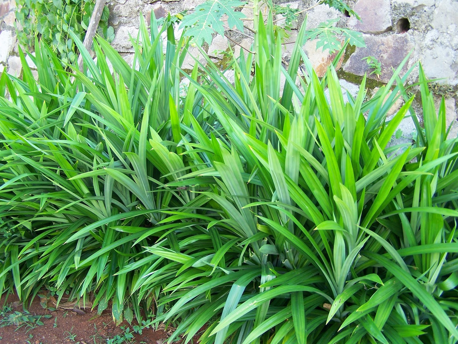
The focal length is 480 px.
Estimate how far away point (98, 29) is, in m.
2.32
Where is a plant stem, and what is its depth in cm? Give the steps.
Position in the image: (239, 45)
Endpoints: (224, 35), (254, 54)
Apparent size = sqrt((254 - 224)^2 + (54 - 35)^2) = 36 px
True size ≈ 12.5 cm
Distance = focal length * true size / apparent size = 480 * 12.5 / 36 = 166.7 cm
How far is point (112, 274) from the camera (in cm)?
130.8
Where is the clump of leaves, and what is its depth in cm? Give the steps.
Position in the image: (333, 35)
Endpoints: (306, 33), (363, 40)
Apparent size = sqrt((363 - 306)^2 + (40 - 33)^2) = 57 px
True size ≈ 19.0 cm
Distance = focal length * true size / apparent size = 480 * 19.0 / 57 = 160.0 cm
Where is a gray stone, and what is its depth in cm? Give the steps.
Position in the image: (382, 53)
Endpoints: (343, 69), (411, 43)
Apparent size = sqrt((411 - 343)^2 + (69 - 43)^2) = 73 px
True size ≈ 27.6 cm
Distance = focal length * true size / apparent size = 480 * 27.6 / 73 = 181.5 cm
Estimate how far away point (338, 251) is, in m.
1.06
